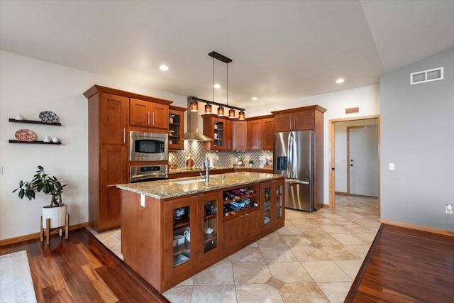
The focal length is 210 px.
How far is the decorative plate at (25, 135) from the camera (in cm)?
312.5
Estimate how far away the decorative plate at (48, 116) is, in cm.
334.8
